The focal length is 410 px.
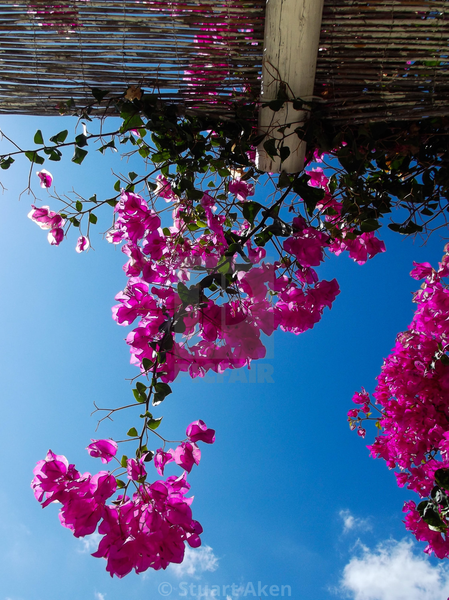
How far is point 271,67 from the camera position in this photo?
820 mm

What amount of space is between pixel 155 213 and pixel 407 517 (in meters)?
1.39

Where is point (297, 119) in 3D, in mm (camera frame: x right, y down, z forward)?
(158, -392, 896)

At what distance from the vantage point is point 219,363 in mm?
953

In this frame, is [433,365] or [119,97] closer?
[119,97]

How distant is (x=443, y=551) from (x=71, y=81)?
5.72ft

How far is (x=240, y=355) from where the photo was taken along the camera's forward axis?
36.6 inches

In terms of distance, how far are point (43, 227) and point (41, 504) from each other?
30.6 inches

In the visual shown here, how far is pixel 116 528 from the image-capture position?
29.3 inches

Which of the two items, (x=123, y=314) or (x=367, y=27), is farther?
(x=123, y=314)

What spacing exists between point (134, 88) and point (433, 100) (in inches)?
25.0

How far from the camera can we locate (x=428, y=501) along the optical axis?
1287 millimetres

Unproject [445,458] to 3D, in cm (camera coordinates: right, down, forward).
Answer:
(63, 45, 117)

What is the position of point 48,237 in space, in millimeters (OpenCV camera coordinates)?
(-533, -188, 1248)

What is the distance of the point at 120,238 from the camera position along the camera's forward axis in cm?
121

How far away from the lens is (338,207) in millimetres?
1256

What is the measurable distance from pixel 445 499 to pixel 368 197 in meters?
0.91

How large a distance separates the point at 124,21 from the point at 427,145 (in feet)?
2.47

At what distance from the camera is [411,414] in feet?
4.62

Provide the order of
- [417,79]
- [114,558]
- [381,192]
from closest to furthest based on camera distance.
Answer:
[114,558], [417,79], [381,192]

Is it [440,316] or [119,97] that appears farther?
[440,316]

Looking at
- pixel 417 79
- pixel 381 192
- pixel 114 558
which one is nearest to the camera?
pixel 114 558

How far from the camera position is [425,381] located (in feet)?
4.57
